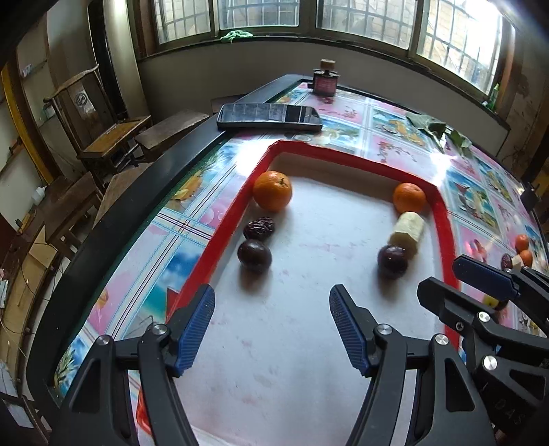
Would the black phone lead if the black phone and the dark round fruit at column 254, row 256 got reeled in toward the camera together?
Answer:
no
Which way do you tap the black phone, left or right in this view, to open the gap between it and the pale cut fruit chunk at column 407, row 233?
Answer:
left
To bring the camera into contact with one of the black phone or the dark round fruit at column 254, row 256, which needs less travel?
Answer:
the dark round fruit
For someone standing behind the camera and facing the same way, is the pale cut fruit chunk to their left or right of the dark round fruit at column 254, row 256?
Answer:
right
